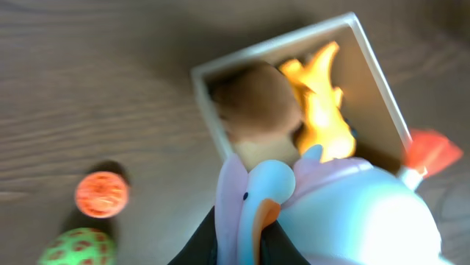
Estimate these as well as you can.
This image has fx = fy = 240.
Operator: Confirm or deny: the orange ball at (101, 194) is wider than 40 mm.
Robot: Yep
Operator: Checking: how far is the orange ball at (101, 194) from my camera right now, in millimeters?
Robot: 269
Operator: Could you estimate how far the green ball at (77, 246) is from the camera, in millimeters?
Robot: 233
